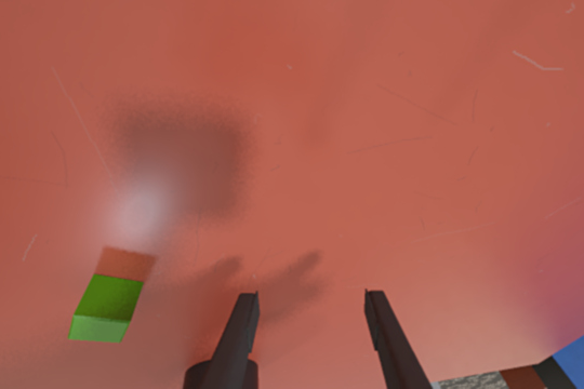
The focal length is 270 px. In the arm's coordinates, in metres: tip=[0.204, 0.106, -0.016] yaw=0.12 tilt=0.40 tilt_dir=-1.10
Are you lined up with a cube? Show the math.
Cube: at (105, 309)
Going straight down, the gripper lands at: (295, 211)
Gap right in the picture ~ -0.097 m
Gap up in the picture ~ -0.032 m
Picture right, in the arm's axes = (cos(yaw), sin(yaw)) = (cos(0.12), sin(0.12)) = (0.993, 0.120)
Picture up, in the arm's axes = (-sin(yaw), cos(yaw)) = (-0.120, 0.993)
Move = gap right * picture right + gap up * picture up = -0.097 * (0.993, 0.120) + (-0.032) * (-0.120, 0.993) = (-0.092, -0.043) m
Target = tip + move = (0.204, 0.106) + (-0.092, -0.043) = (0.112, 0.063) m
Length of the move = sqrt((-0.092)**2 + (-0.043)**2) = 0.102 m
Lined up (within 0.02 m)? 0.102 >= 0.02, so no
